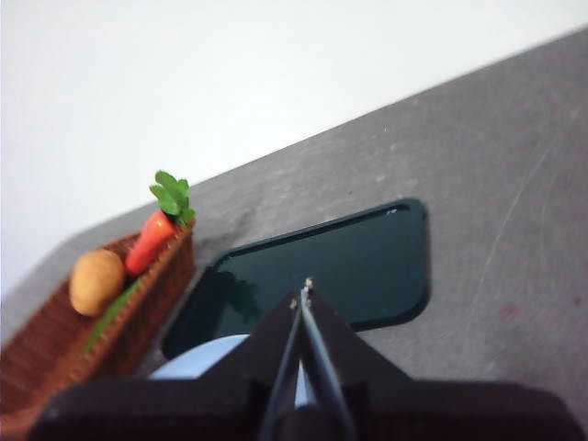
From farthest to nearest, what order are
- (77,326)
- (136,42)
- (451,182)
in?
(136,42), (77,326), (451,182)

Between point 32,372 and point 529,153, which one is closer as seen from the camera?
point 529,153

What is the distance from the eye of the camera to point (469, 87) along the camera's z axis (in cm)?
60.6

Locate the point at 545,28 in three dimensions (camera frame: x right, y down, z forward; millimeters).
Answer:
(361, -284, 615)

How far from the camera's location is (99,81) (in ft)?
2.54

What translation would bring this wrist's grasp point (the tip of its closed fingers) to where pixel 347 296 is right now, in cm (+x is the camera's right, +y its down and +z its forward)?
(3.9, 3.9, 21.7)

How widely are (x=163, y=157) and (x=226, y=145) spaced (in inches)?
5.56

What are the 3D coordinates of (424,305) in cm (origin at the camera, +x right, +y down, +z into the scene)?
(9.1, 6.4, 30.7)

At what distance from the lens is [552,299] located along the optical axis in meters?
0.26

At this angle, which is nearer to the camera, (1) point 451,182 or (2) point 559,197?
(2) point 559,197

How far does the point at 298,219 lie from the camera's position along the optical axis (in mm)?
523

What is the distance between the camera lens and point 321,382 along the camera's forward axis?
0.09m

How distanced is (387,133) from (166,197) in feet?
1.07

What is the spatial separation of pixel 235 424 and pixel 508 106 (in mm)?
541

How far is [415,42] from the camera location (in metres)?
0.65

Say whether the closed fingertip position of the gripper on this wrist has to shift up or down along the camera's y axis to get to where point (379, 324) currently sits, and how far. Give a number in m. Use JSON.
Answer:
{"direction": "down", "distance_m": 0.053}

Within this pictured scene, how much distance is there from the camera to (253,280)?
445 mm

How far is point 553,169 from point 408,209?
128 millimetres

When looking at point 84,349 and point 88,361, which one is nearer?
point 88,361

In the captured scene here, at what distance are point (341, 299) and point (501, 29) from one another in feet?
1.71

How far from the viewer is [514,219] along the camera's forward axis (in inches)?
13.25

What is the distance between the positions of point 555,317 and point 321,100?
563 mm

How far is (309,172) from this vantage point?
2.074ft

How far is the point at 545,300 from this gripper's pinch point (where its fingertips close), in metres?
0.20

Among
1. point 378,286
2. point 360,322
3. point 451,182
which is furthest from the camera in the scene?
point 451,182

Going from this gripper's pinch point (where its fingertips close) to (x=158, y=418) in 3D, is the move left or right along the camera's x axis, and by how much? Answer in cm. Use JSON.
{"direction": "left", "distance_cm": 1.8}

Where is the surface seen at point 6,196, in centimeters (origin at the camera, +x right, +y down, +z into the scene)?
(-68.2, -5.4, 96.3)
